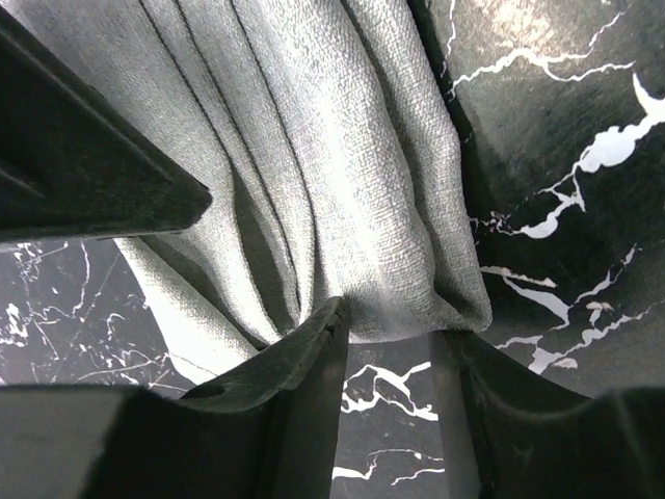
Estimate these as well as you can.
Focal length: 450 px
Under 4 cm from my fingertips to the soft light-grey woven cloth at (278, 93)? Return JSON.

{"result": false}

